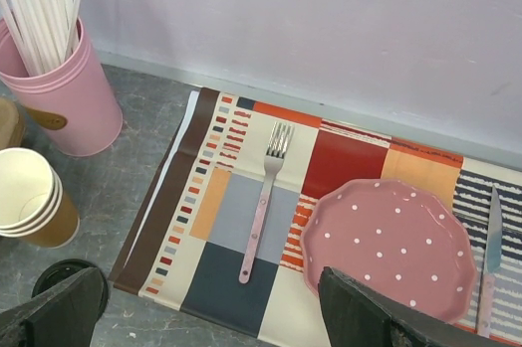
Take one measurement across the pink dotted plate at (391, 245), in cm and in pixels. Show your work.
Physical size: about 19.0 cm
Edge pixels: (306, 227), (473, 261)
Size in pixels = sqrt((473 - 306)^2 + (261 - 227)^2) = 170 px
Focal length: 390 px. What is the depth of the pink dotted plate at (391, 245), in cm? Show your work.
Distance = focal length * physical size / size in pixels = 390 * 19.0 / 170 = 43.6 cm
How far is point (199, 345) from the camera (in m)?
0.439
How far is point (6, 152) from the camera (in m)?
0.398
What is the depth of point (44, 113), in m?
0.438
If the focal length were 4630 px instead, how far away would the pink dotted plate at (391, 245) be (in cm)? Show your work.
Distance = focal length * physical size / size in pixels = 4630 * 19.0 / 170 = 517.5 cm
